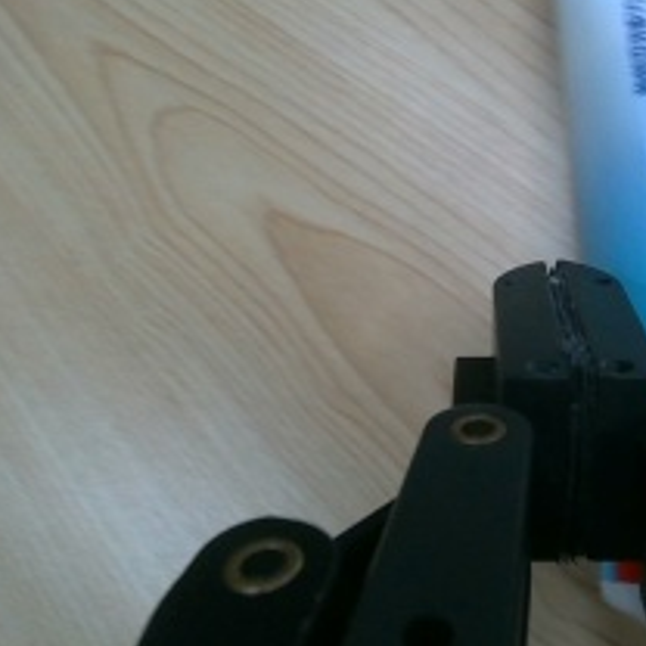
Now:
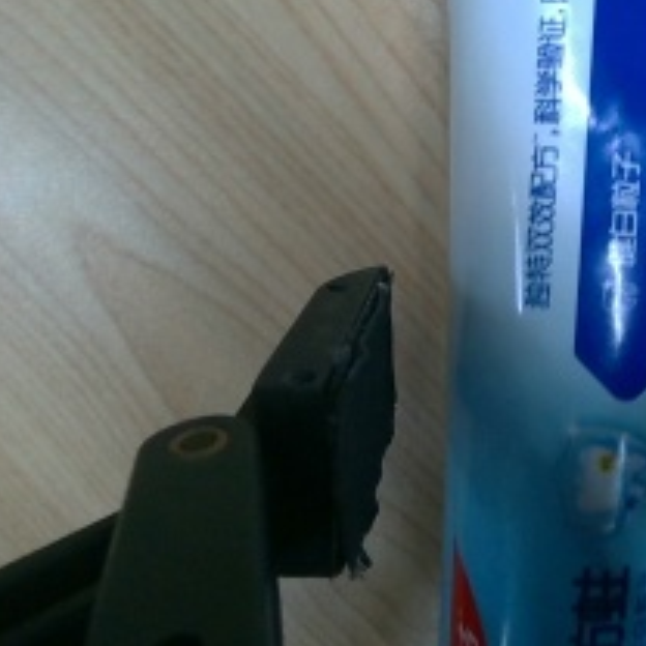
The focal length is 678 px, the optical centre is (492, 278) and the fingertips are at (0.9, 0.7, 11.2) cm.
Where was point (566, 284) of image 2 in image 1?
out of view
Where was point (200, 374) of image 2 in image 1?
[366, 313]
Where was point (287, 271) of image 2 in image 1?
[437, 213]
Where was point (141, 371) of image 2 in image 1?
[316, 321]
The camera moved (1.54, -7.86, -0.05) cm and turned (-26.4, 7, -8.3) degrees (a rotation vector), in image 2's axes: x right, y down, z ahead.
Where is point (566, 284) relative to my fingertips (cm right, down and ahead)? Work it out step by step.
Same point in image 1: out of view, so can't triangulate
Depth ≈ 7.9 cm
Right of the camera = (x - centre x) × depth / focal length = (566 - 492) × 7.9 / 678 = 0.9 cm
Down from the camera = (y - centre y) × depth / focal length = (284 - 278) × 7.9 / 678 = 0.1 cm
Offset = (right, down, depth) - fingertips = (0.9, 0.1, 7.9) - (0.9, 0.7, 11.2) = (0.0, -0.6, -3.3) cm
Between the fingers? maybe
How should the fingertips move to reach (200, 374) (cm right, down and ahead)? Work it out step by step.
Same point in image 1: (366, 313)
Lens distortion: small
Corrected for the turn = (366, 313) rotated by (26.4, -7, 8.3) degrees = (280, -49)
Parallax in y = -49 - 374 = -423 px
Pixels from centre = -49 - 278 = -327 px
Depth = (focal length × move down - pixels from centre × move ahead) / parallax = (678 × (-7.86) - (-327) × (-0.05)) / (-423) = (-5329.08 - 16.35) / (-423) = -5345.43 / (-423) = 12.6 cm
Right of the camera = (x - centre x) × depth / focal length = (200 - 492) × 12.6 / 678 = -5.4 cm
Down from the camera = (y - centre y) × depth / focal length = (374 - 278) × 12.6 / 678 = 1.8 cm
Offset = (right, down, depth) - fingertips = (-5.4, 1.8, 12.6) - (0.9, 0.7, 11.2) = (-6.3, 1.1, 1.4) cm
Between the fingers? no
